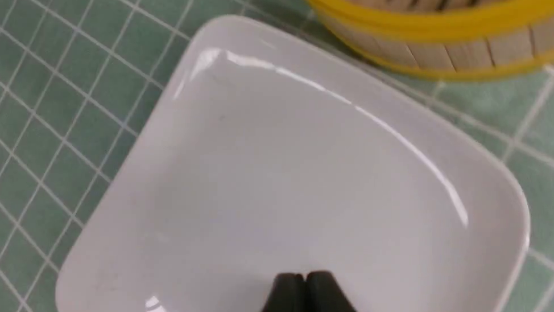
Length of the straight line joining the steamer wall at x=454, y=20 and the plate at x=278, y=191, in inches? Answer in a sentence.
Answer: The 3D distance between the steamer wall at x=454, y=20 and the plate at x=278, y=191 comes to 6 inches.
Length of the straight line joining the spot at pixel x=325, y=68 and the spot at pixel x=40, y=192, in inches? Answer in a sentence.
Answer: The 3D distance between the spot at pixel x=325, y=68 and the spot at pixel x=40, y=192 comes to 12 inches.
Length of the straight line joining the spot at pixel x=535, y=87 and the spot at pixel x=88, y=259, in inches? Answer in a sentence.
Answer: The 3D distance between the spot at pixel x=535, y=87 and the spot at pixel x=88, y=259 comes to 13 inches.
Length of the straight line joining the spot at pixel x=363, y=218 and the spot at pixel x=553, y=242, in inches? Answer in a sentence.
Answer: The 3D distance between the spot at pixel x=363, y=218 and the spot at pixel x=553, y=242 comes to 4 inches.
